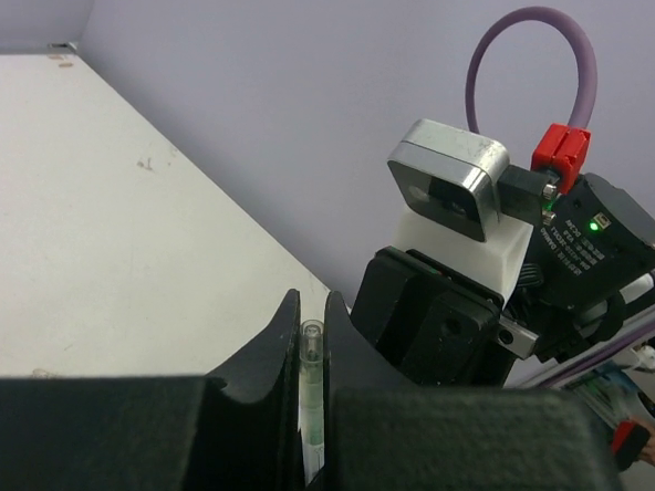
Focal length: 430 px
Depth reading at the spot at pixel [287, 209]? Measure in millimeters. Leave out the unit. 805
What's the distance to the spot at pixel [632, 430] from the camera position? Measure in millimeters. Leave out the unit. 849
Camera distance of the spot at pixel [329, 110]? Measure in millimeters. Leave out the unit. 710
depth check: the spot at pixel [10, 103] vs the spot at pixel [423, 158], which is farther spot at pixel [10, 103]
How far is the spot at pixel [260, 262] from where the picture was taken? Measure in millimeters. Leave out the unit. 721
What is the distance between the camera and the spot at pixel [139, 335]? Measure in millimeters. Leave out the unit. 502
Now find how far the spot at pixel [329, 110] is from the spot at pixel [260, 262]. Measure in millimeters. Leave out the unit. 276
